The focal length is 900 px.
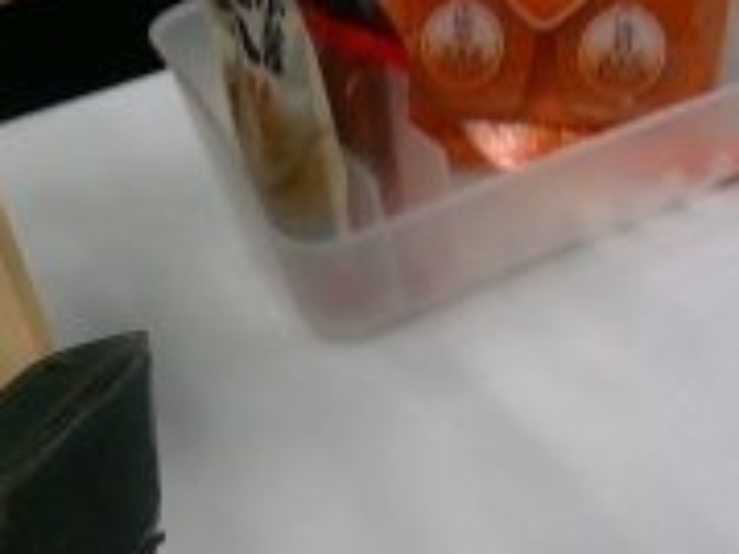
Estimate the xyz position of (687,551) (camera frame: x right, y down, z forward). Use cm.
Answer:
(9.0, 7.7, 24.3)

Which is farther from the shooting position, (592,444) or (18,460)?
(592,444)

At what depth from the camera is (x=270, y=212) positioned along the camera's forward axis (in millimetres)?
320

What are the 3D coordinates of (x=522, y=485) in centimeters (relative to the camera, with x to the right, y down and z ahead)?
(4.8, 6.5, 27.2)

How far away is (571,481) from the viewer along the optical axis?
0.270 meters

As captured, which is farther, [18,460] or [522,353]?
[522,353]

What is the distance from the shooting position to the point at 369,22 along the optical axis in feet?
0.980

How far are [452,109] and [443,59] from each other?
2.2 centimetres

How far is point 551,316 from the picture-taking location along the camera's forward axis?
0.333 meters

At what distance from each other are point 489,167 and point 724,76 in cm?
10.8

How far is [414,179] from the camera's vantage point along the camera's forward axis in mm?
320

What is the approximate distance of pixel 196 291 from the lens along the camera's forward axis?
384 mm

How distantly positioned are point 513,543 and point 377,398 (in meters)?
0.078

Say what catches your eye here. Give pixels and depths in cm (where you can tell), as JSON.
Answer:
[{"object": "clear plastic tub", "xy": [509, 204]}, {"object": "slim white sachet", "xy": [249, 47], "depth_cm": 30.6}]

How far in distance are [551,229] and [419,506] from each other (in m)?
0.128

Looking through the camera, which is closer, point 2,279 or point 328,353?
point 328,353

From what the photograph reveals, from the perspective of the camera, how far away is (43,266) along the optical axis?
42.0cm

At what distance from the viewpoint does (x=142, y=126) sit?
51.7 centimetres
